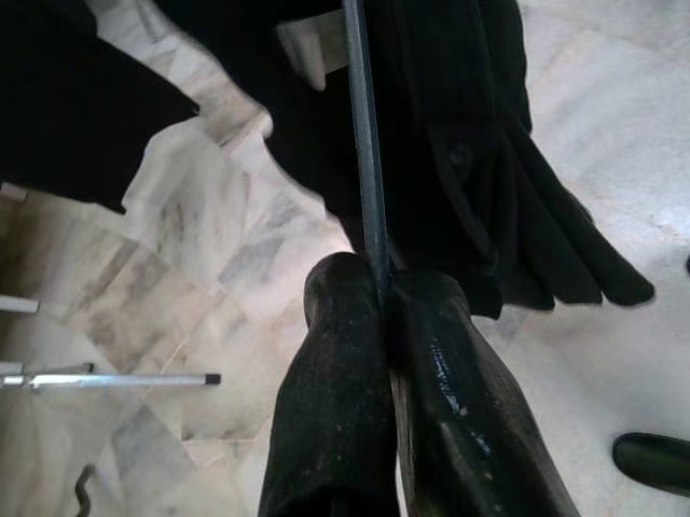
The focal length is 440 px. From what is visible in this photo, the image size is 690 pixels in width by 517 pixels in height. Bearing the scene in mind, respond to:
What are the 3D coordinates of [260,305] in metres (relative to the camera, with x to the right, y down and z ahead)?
(-0.197, 0.097, 0.963)

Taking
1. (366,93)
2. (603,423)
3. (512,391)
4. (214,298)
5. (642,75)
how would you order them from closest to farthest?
(512,391), (366,93), (603,423), (642,75), (214,298)

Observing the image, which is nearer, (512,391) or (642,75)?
(512,391)

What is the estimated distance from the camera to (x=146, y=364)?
3.493 ft

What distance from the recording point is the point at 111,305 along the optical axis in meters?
1.173

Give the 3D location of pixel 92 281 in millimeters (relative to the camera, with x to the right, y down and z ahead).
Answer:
(-729, 57, 1234)

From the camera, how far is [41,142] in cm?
86.4

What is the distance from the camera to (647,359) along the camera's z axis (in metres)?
0.644

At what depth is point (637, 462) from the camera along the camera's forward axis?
599 millimetres

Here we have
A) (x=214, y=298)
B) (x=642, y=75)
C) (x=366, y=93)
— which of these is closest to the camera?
(x=366, y=93)

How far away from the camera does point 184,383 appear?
0.923 metres

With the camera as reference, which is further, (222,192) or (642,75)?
(222,192)

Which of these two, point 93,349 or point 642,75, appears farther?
point 93,349

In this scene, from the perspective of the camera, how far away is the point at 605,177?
736 millimetres

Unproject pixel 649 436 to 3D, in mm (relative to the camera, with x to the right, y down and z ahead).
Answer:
(416, 245, 615)

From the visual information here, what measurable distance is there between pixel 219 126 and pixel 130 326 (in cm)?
56.7

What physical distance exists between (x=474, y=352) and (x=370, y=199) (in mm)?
43

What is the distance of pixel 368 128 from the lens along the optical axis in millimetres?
95

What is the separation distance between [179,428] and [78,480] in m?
0.258

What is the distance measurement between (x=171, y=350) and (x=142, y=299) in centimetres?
17.8

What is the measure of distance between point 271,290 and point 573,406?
0.609 metres

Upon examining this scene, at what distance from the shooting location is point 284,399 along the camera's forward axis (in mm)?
64

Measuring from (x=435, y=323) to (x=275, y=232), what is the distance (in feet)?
3.105
